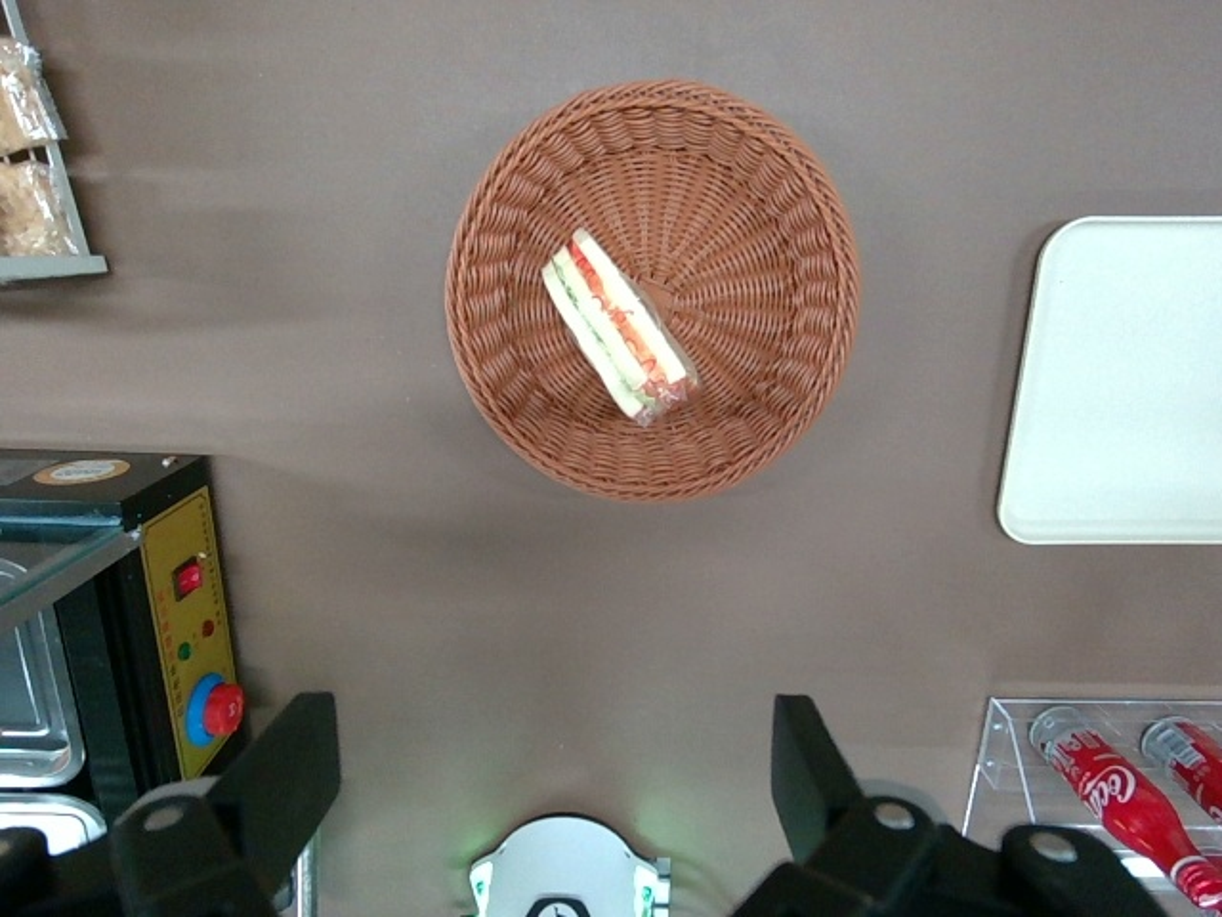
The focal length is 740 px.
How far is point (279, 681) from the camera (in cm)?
68.4
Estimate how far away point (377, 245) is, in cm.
56.5
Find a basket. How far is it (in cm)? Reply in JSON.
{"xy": [745, 413], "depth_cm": 58.0}
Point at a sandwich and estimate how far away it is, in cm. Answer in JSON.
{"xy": [617, 327], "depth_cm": 48.9}
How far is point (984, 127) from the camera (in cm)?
53.8
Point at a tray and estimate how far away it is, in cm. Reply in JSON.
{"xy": [1121, 381], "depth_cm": 59.3}
